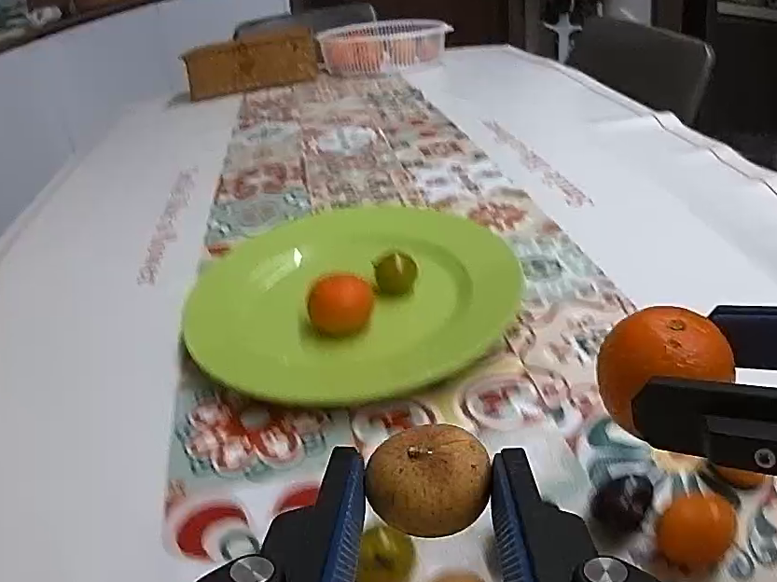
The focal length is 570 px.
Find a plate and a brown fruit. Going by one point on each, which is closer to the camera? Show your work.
Plate: pixel (435, 348), depth ≈ 31.3 cm
Brown fruit: pixel (427, 478), depth ≈ 11.3 cm
Depths: 11.3 < 31.3
Closer to the camera: brown fruit
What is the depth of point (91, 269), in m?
0.46
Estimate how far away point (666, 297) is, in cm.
36.1
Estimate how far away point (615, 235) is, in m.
0.44
